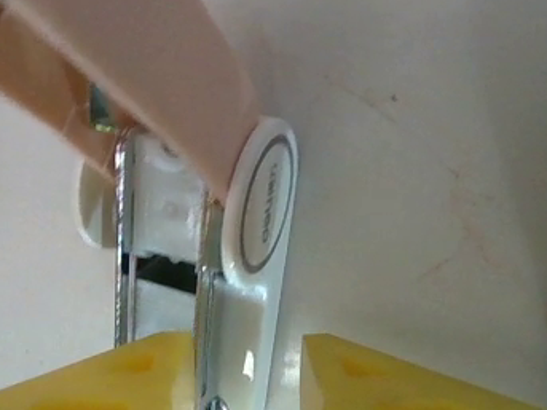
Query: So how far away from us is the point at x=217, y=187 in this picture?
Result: I'd estimate 8 centimeters.
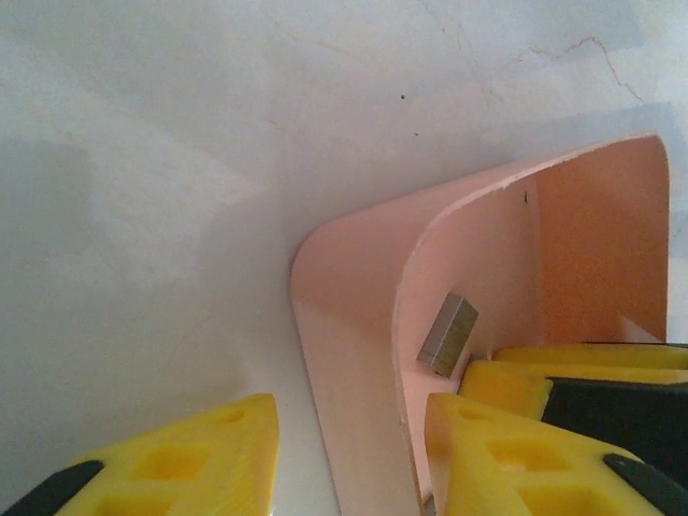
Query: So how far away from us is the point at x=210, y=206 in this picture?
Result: I'd estimate 9 centimeters.
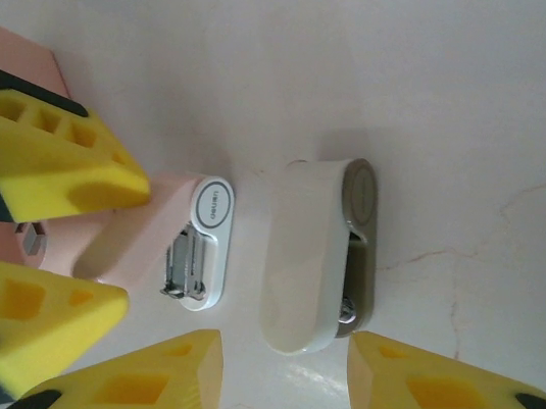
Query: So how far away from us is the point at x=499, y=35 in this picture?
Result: I'd estimate 12 centimeters.
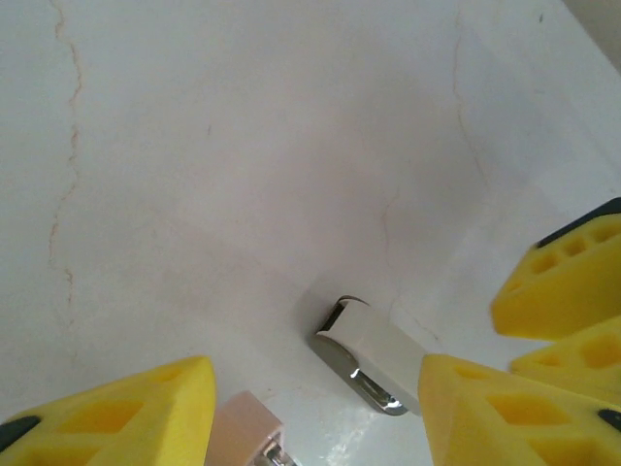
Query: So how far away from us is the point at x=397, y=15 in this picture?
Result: I'd estimate 30 centimeters.
